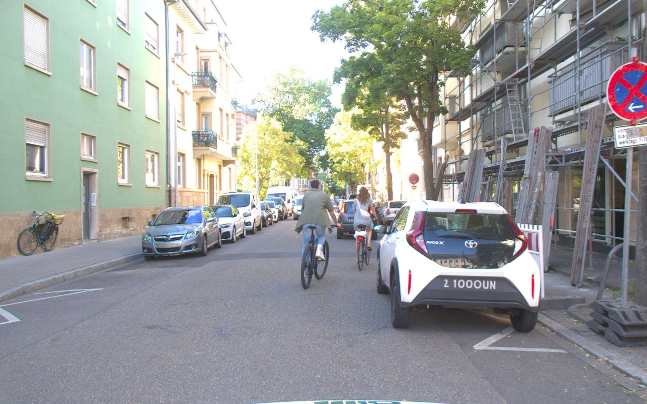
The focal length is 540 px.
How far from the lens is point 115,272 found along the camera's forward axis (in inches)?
503

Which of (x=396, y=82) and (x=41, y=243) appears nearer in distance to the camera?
(x=41, y=243)

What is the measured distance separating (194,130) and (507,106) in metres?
20.2

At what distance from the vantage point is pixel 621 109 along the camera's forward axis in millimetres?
5752

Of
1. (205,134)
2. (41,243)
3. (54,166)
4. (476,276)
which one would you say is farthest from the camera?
(205,134)

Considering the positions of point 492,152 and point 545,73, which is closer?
point 545,73

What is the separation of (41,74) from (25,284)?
748 centimetres

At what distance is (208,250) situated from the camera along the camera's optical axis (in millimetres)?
16350

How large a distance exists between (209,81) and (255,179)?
31.3 meters

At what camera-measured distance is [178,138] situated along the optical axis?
2916 cm

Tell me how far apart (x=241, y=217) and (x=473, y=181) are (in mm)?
9743

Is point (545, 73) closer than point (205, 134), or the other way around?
point (545, 73)

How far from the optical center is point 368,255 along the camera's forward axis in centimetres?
1237

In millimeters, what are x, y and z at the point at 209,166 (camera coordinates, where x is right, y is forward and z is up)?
(-7926, 36024, 2045)

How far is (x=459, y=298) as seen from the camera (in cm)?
616

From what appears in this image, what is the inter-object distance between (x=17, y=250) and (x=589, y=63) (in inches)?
585

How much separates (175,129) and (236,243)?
35.3ft

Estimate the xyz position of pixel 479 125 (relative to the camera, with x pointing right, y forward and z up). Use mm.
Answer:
(6824, 24655, 3163)

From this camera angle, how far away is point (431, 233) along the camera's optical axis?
6.36 m

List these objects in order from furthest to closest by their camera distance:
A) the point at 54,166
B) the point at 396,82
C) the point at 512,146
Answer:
the point at 396,82 > the point at 512,146 > the point at 54,166

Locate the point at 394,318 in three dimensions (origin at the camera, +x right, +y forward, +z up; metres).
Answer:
(0.84, 6.97, -1.47)

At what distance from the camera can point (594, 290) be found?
8.96 m

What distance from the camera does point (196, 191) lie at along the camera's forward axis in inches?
1292
